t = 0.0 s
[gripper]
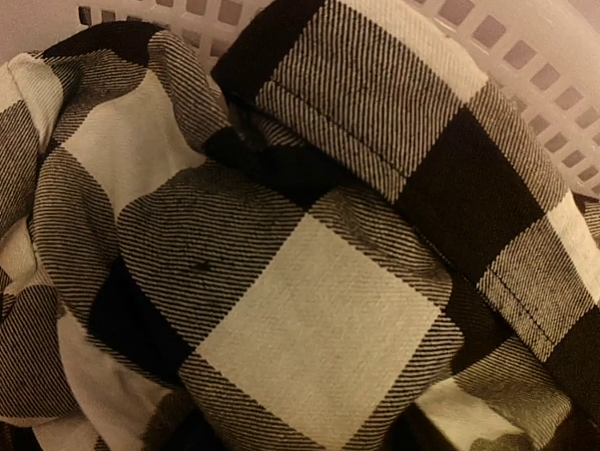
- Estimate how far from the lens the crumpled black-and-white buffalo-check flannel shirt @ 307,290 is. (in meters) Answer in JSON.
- {"result_m": 0.069}
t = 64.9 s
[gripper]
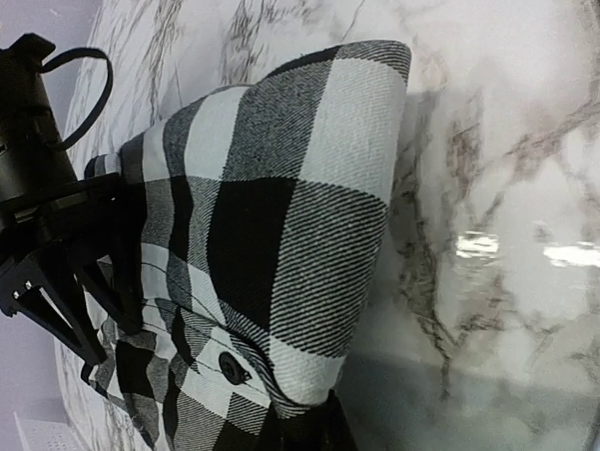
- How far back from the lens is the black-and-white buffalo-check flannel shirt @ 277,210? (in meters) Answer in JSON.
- {"result_m": 0.091}
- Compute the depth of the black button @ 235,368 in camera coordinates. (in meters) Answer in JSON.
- {"result_m": 0.125}
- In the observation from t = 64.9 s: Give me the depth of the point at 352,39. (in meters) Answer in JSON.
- {"result_m": 0.154}
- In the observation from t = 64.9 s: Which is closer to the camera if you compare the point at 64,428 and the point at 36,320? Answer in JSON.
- {"result": "point at 36,320"}
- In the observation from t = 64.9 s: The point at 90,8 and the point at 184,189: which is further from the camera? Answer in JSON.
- {"result": "point at 90,8"}
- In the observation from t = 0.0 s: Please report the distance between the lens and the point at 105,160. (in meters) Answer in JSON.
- {"result_m": 0.070}
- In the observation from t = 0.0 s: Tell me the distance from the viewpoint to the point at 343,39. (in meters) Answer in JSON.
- {"result_m": 0.063}
